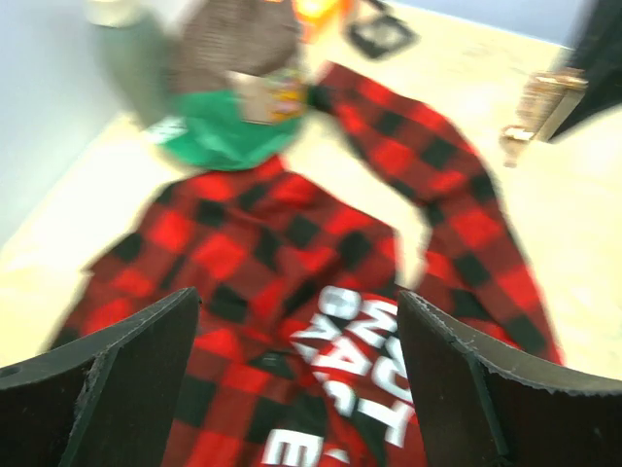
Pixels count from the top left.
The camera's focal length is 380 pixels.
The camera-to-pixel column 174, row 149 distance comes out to 43.1 cm.
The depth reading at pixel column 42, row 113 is 40.0 cm.
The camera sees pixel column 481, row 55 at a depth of 53.0 cm.
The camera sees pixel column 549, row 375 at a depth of 7.1 cm.
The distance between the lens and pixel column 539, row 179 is 43.8 cm.
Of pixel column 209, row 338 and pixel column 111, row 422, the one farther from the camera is pixel column 209, row 338.
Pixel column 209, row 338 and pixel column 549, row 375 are 30.1 cm apart.
